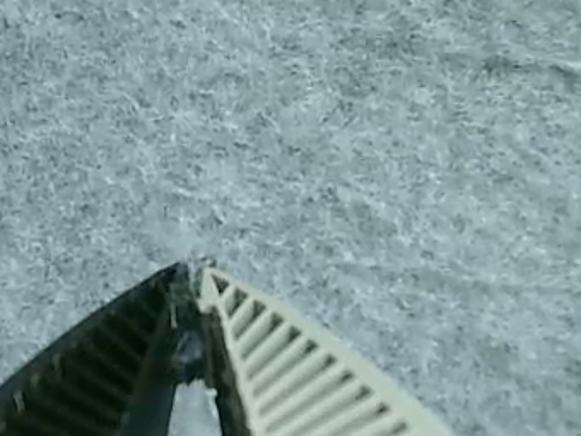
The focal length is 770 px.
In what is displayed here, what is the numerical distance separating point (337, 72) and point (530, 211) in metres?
0.05

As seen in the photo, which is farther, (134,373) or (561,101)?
(561,101)

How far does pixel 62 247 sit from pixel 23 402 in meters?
0.07

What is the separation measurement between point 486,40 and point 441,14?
0.01 m

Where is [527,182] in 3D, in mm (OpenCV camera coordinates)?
(51, -8, 171)

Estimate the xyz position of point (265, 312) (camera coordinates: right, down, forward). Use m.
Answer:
(-0.004, 0.014, 0.116)

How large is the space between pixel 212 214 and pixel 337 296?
32mm

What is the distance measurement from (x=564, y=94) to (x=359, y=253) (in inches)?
2.20

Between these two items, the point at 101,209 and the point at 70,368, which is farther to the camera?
the point at 101,209

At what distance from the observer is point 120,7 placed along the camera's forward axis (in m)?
0.16

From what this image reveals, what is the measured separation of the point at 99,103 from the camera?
0.535ft

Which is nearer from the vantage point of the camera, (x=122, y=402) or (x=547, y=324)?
(x=122, y=402)

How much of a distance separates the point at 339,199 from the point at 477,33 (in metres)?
0.05

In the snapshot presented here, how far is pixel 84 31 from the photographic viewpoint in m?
0.16

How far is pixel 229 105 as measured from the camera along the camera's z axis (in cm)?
16.5

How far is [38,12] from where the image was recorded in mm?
161

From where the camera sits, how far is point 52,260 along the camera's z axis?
6.43 inches

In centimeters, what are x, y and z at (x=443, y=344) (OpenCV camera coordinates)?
(3.2, 2.7, 17.1)

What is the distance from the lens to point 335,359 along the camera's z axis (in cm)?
10.4

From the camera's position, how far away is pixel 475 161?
0.557ft

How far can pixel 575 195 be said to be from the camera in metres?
0.17
